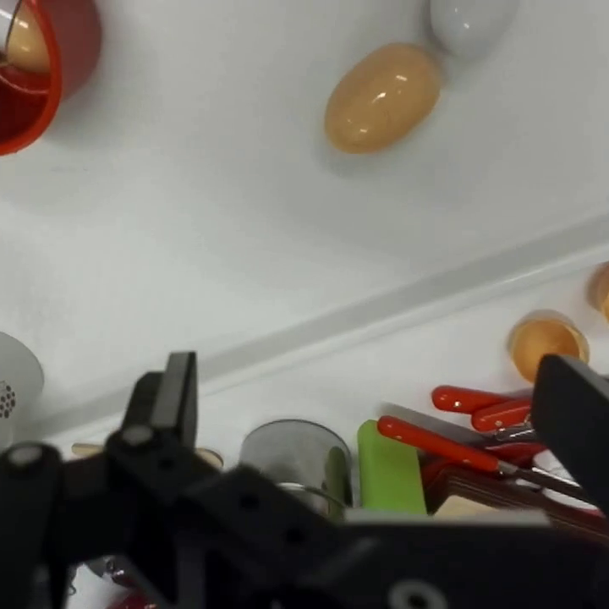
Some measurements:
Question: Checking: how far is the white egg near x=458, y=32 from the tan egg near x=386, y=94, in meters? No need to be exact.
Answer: 0.04 meters.

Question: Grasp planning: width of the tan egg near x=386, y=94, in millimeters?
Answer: 43 millimeters.

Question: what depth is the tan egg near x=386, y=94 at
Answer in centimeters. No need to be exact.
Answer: 31 centimeters.

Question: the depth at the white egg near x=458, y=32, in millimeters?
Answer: 293 millimeters.

